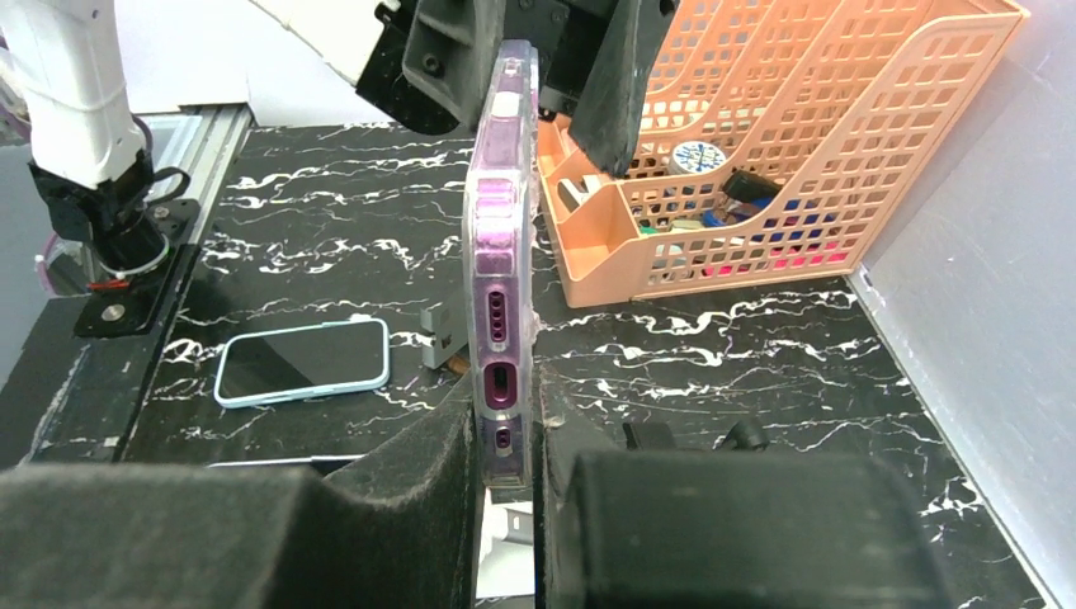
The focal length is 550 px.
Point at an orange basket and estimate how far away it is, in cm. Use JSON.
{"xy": [824, 88], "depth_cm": 50.6}
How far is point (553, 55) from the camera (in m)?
0.241
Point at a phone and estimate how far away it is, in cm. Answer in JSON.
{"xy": [303, 362], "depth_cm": 50.8}
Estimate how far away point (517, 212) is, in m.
0.088
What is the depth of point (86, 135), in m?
0.442
